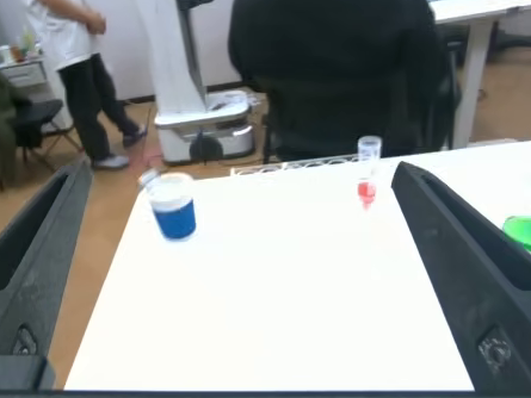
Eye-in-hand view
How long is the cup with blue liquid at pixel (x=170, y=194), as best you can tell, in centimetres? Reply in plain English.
10 cm.

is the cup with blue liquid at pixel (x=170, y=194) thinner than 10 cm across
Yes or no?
yes

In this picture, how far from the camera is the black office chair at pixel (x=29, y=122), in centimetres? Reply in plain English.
231 cm from the camera.

